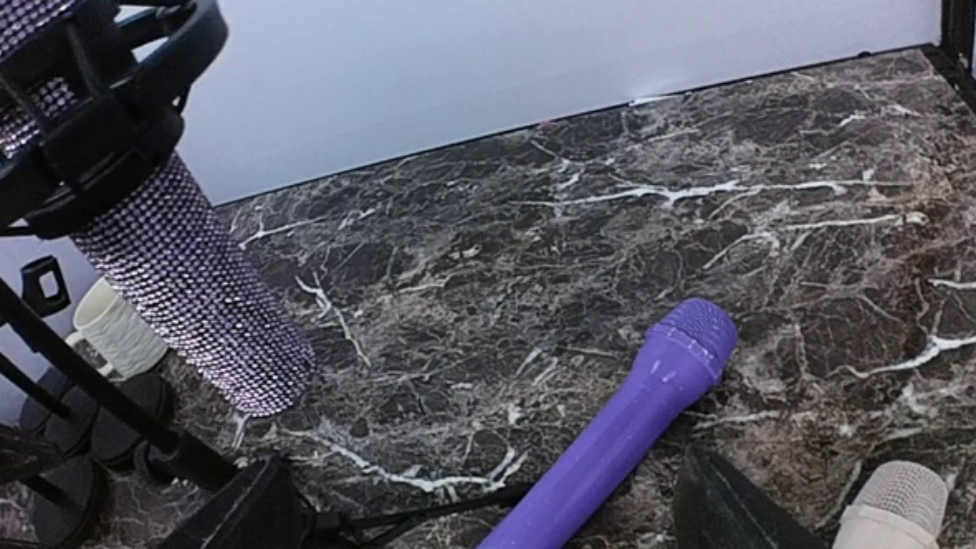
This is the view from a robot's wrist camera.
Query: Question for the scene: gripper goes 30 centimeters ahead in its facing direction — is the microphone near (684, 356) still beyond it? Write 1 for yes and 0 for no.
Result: 0
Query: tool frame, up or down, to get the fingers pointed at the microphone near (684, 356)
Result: down
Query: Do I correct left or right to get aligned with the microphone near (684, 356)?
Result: right
